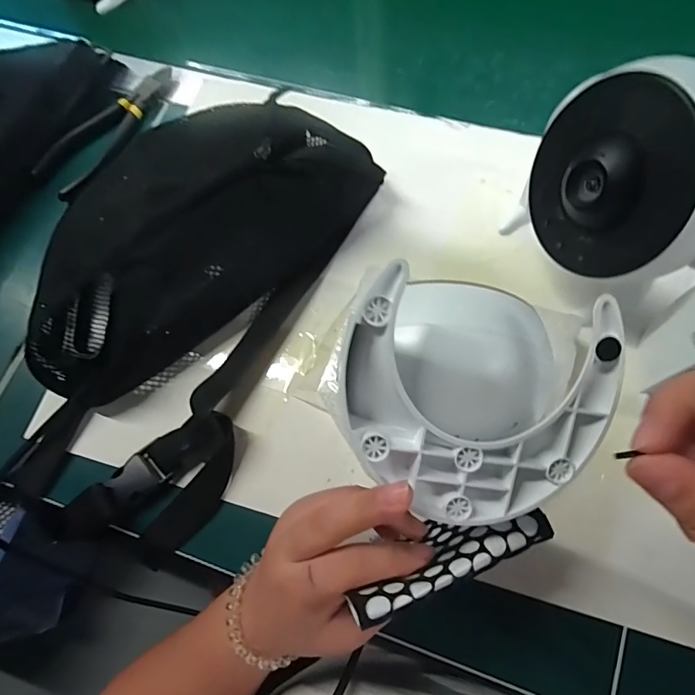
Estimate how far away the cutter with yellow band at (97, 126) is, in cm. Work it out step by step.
Opposite edges: (42, 183), (161, 67)
True size ≈ 14.8 cm
Apparent size = √((161 − 42)² + (183 − 67)²) = 166 px
Focal length ≈ 440 px
Distance = focal length × true size / apparent size = 440 × 14.8 / 166 = 39.2 cm
